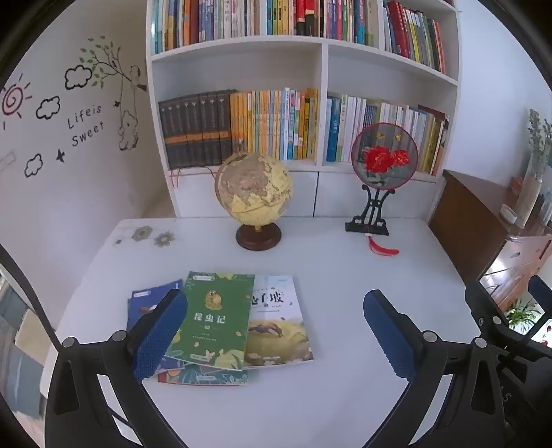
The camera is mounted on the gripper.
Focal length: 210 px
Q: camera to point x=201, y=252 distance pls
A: 600 mm
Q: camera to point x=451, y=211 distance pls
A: 577 mm
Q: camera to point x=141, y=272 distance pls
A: 526 mm
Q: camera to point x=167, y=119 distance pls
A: 522 mm
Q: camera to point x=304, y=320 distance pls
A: 433 mm
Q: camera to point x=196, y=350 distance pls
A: 331 mm
